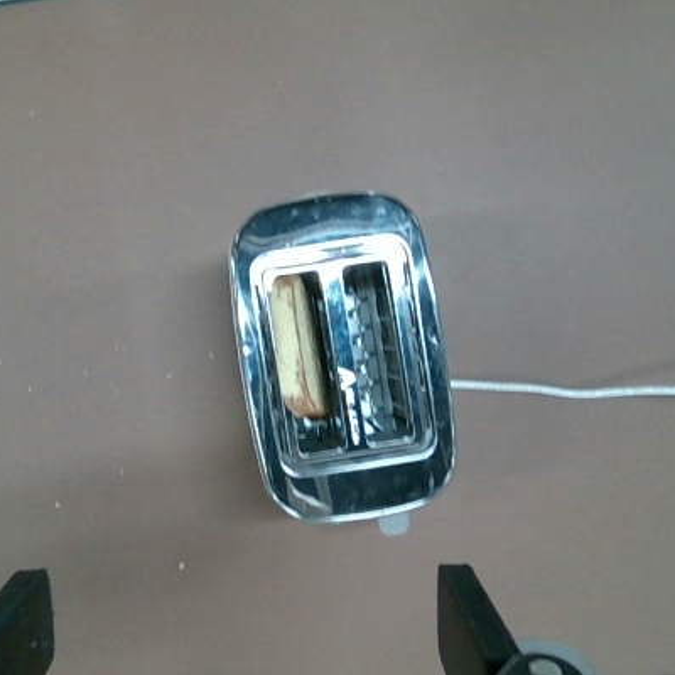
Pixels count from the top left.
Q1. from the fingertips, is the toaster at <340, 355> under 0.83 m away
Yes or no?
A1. Yes.

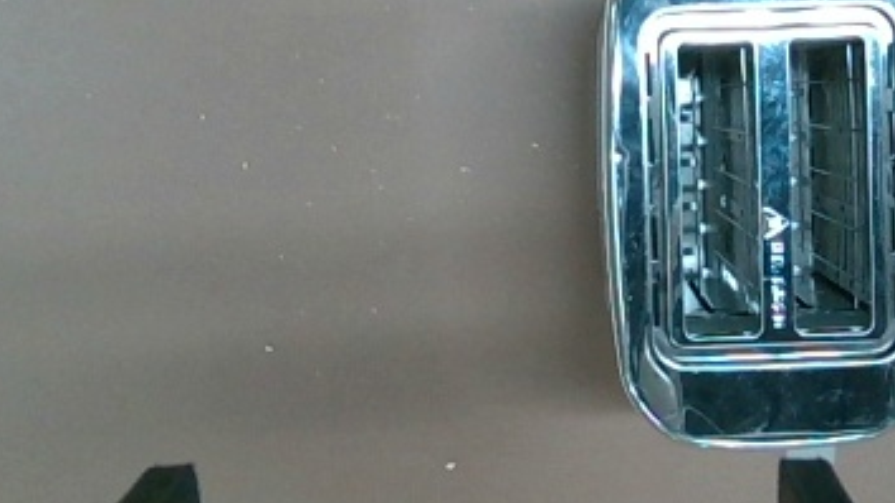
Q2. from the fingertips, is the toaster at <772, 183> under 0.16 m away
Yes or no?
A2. No.

